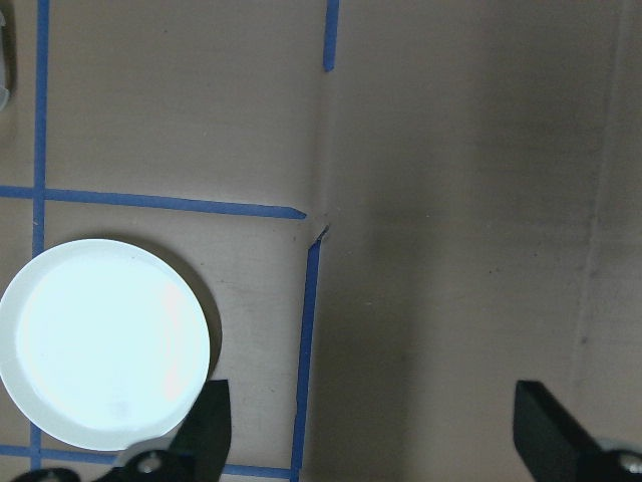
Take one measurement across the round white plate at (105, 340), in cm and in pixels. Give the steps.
Actual size ≈ 18.3 cm
Edge pixels: (104, 240), (104, 449)
Size in pixels = 449 - 240 = 209 px
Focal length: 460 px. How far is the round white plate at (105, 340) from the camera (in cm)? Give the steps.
Depth = focal length × actual size / size in pixels = 460 × 18.3 / 209 = 40.3 cm
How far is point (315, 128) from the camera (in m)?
0.385
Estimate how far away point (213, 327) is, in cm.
40.4
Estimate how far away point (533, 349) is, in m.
0.401
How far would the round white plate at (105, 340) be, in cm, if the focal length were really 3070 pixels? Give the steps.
Depth = focal length × actual size / size in pixels = 3070 × 18.3 / 209 = 268.8 cm
